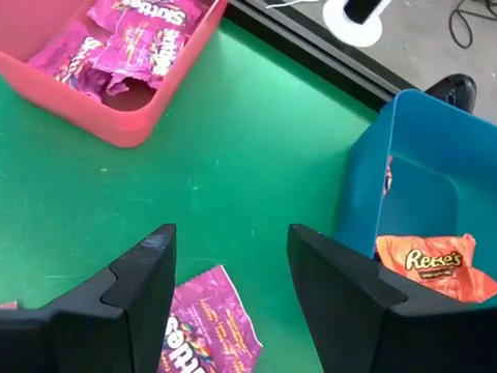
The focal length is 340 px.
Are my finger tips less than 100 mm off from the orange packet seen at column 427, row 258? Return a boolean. false
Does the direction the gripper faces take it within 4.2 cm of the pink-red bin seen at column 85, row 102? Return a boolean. false
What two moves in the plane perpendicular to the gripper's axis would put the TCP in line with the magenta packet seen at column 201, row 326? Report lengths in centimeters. It's 1.6 cm left and 10.4 cm down.
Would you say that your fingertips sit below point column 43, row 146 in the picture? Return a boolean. True.
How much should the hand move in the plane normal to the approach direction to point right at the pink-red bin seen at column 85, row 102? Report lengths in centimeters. Go 8.5 cm left and 3.2 cm up.
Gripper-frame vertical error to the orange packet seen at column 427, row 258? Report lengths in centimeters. The gripper should go 8.4 cm down.
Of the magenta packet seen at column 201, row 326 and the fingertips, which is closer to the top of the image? The fingertips are nearer the top of the image than the magenta packet seen at column 201, row 326.
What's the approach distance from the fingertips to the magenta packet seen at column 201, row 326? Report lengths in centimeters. 7.4 cm ahead.
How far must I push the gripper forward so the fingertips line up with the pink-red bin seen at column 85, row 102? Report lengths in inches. Approximately 4.2 in.
